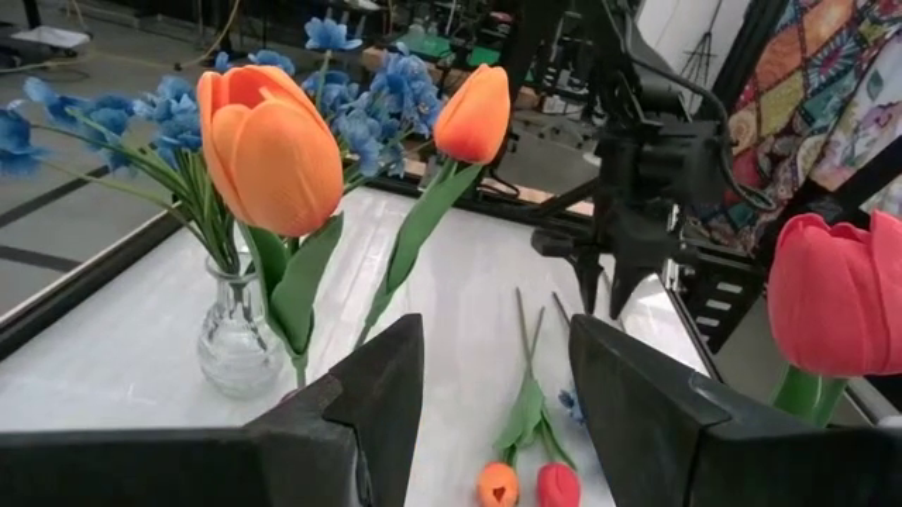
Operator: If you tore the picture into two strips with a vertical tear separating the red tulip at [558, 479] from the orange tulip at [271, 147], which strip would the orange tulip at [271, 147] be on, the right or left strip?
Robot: left
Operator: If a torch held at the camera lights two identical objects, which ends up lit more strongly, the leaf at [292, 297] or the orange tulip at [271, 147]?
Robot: the orange tulip
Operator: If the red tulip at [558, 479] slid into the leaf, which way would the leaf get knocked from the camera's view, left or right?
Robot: left
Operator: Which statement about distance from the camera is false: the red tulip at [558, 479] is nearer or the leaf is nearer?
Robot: the red tulip is nearer
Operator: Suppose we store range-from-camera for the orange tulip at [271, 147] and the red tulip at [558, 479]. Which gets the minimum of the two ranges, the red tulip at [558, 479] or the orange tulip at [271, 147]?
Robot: the orange tulip
